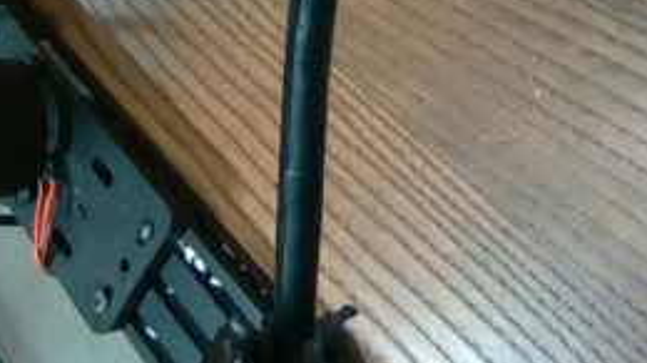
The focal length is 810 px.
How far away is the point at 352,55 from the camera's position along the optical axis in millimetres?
305

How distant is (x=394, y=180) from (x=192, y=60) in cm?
11.3

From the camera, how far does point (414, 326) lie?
29.4 centimetres

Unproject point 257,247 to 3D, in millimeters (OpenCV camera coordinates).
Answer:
(-27, 26, 332)

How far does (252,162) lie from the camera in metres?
0.33

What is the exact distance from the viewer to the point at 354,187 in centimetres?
30.6

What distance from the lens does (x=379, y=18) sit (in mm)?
297

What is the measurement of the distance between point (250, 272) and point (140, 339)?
5.5 cm

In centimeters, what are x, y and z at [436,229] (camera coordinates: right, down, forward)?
(3.9, 1.6, 28.7)

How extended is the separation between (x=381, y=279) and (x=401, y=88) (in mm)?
70

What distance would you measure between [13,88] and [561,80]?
0.714 feet

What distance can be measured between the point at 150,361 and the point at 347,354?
272 mm

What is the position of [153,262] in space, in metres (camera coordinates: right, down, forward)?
(-0.068, 0.031, 0.328)

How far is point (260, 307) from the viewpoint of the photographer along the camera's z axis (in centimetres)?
31.8

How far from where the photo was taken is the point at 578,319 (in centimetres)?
26.1

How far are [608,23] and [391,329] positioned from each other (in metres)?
0.13

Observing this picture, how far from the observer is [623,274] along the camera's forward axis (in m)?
0.25

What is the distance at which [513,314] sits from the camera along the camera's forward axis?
0.895 ft
